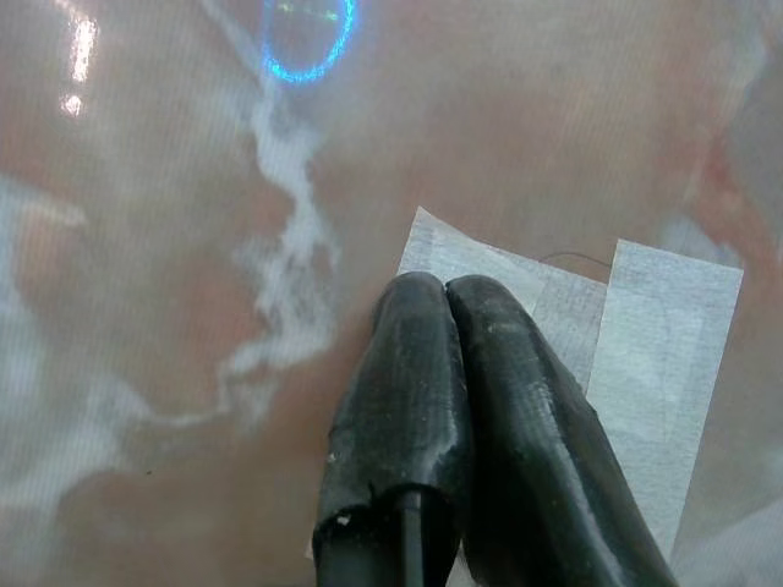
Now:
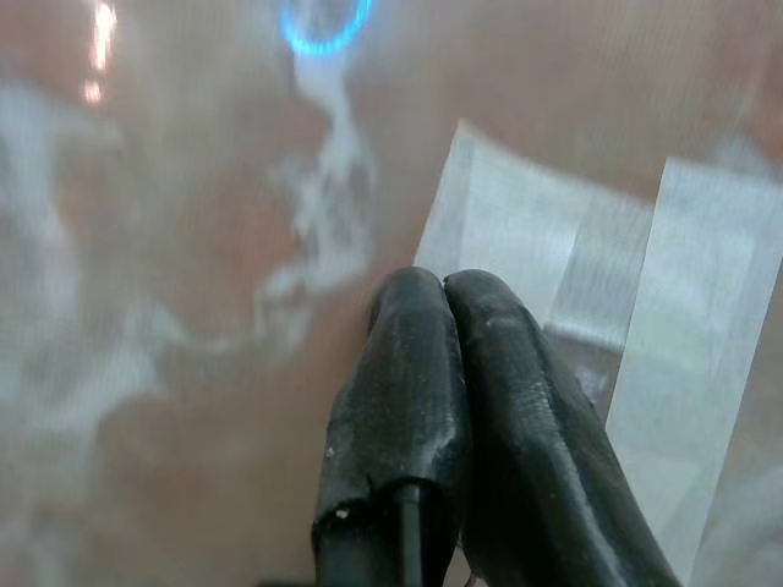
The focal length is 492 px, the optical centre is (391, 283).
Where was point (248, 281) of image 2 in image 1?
[212, 358]
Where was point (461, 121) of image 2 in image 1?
[420, 207]
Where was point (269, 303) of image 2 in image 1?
[233, 379]
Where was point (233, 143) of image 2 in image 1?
[197, 226]
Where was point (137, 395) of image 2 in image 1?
[100, 470]
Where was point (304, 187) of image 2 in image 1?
[267, 268]
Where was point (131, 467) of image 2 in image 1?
[92, 542]
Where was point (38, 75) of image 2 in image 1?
[3, 160]
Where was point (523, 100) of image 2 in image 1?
[480, 185]
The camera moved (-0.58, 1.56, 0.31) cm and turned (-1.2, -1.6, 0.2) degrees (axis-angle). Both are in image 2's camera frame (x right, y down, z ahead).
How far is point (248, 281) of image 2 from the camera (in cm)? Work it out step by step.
Same point in image 1: (212, 358)
Lens distortion: small
Without the rotation = (212, 358) rotated by (1.2, 1.6, -0.2) degrees = (228, 347)
Parallax in y = 347 - 281 = 66 px
Pixels from centre = 347 - 283 = 64 px
Depth = (focal length × move down - pixels from centre × move ahead) / parallax = (492 × 1.56 - 64 × 0.31) / 66 = (767.52 - 19.84) / 66 = 747.68 / 66 = 11.3 cm
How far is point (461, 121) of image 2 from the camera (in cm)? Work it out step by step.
Same point in image 1: (420, 207)
Lens distortion: small
Without the rotation = (420, 207) rotated by (1.2, 1.6, -0.2) degrees = (434, 196)
Parallax in y = 196 - 121 = 75 px
Pixels from centre = 196 - 283 = -87 px
Depth = (focal length × move down - pixels from centre × move ahead) / parallax = (492 × 1.56 - (-87) × 0.31) / 75 = (767.52 - (-26.97)) / 75 = 794.49 / 75 = 10.6 cm
